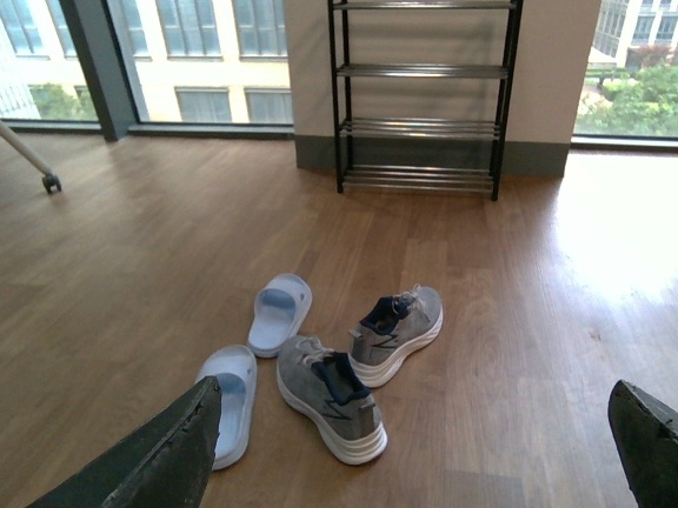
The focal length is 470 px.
Q1. Suppose the picture is shown in a mirror. Does the caster then appear on the left? Return JSON.
A1. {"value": "no"}

Q2. After the wrist spins the camera half a turn around its viewing axis, where would the caster be relative to the grey knit sneaker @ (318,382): left or right? Return JSON.
A2. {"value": "right"}

